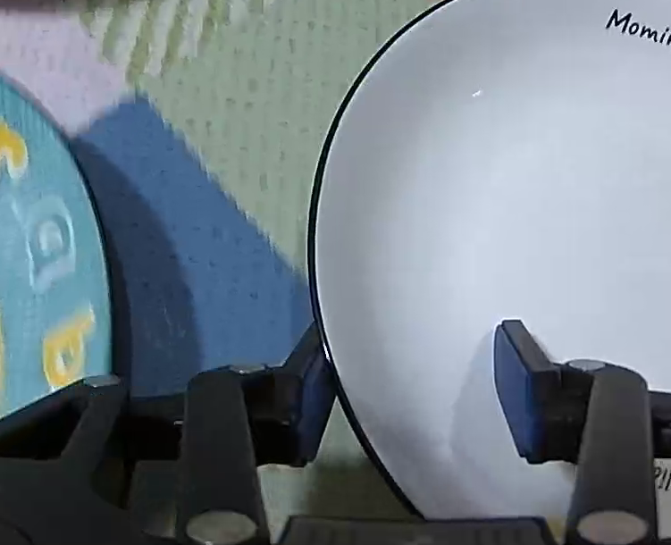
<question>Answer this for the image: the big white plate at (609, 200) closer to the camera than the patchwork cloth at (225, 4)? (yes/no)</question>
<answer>Yes</answer>
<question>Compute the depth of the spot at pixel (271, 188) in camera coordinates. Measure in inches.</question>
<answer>8.8 inches</answer>
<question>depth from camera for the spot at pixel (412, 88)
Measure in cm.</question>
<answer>18.0 centimeters</answer>
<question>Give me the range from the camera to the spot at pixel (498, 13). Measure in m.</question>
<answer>0.191 meters</answer>
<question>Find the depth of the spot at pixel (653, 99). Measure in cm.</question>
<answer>20.0 centimeters</answer>
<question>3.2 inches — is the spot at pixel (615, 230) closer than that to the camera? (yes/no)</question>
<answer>No</answer>
